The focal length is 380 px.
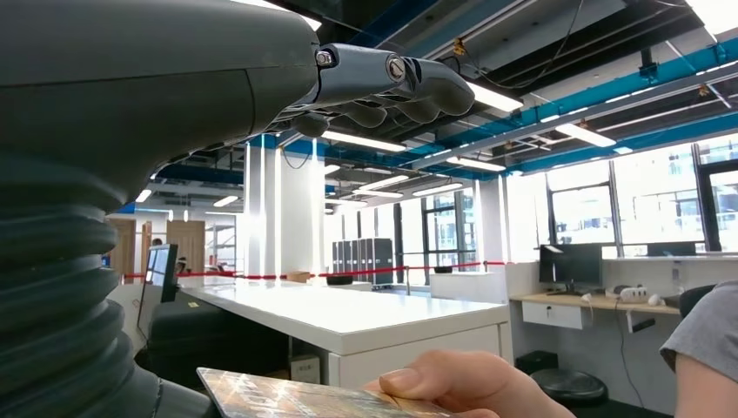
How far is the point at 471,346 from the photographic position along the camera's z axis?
0.35 meters
